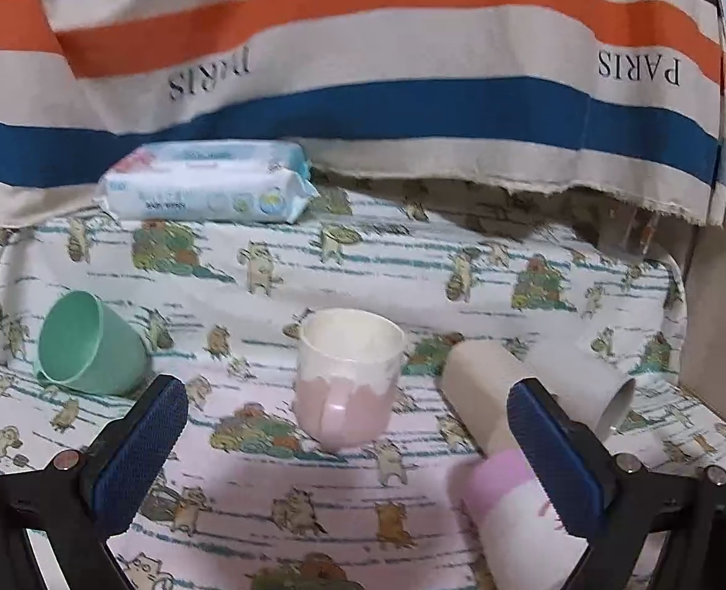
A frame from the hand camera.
Which is closer to the camera if you compare the spot at pixel <629, 138> and the spot at pixel <66, 433>?
Answer: the spot at pixel <66, 433>
Could you work out the distance between the spot at pixel <280, 265> and the spot at pixel <40, 267>?
Answer: approximately 0.278 metres
The spot at pixel <280, 265> vs the spot at pixel <577, 431>: is the first one farther from the camera?
Answer: yes
Please compare the spot at pixel <254, 507> and the spot at pixel <501, 73> and say which is nearer to the camera.
Answer: the spot at pixel <254, 507>
What's the camera's distance to the spot at pixel <40, 267>?
Answer: approximately 0.304 metres
